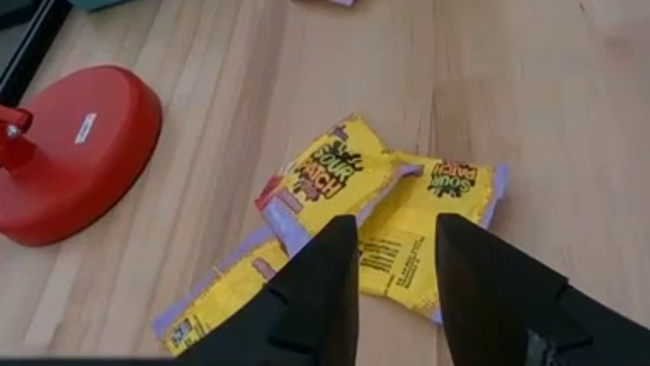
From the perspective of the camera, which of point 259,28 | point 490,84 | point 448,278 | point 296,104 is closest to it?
point 448,278

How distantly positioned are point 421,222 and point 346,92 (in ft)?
0.38

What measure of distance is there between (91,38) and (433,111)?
14.37 inches

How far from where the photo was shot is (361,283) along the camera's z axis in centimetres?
26.5

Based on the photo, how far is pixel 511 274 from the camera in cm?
7.8

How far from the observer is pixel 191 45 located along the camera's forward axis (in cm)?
44.5

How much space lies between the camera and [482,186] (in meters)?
0.26

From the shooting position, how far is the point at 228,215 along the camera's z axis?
1.085 ft

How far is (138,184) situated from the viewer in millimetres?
378

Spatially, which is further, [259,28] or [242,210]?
[259,28]

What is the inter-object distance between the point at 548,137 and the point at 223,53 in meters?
0.25

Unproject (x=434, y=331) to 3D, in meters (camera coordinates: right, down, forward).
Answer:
(0.048, 0.065, 0.246)

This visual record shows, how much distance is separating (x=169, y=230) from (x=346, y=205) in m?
0.12

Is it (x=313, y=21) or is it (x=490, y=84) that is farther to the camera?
(x=313, y=21)

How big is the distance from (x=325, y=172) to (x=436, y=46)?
0.364 ft

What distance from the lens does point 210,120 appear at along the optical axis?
0.39 meters

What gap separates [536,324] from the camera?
0.211 ft

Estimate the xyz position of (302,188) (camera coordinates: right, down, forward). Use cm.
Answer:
(-1.2, 0.2, 30.0)

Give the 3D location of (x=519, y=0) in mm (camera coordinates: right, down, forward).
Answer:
(120, -112, 328)

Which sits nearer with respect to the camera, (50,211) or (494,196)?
(494,196)

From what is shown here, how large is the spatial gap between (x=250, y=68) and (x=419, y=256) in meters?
0.21

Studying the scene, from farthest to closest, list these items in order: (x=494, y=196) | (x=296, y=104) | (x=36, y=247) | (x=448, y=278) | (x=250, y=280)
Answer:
1. (x=36, y=247)
2. (x=296, y=104)
3. (x=250, y=280)
4. (x=494, y=196)
5. (x=448, y=278)

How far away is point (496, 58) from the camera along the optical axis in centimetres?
31.2
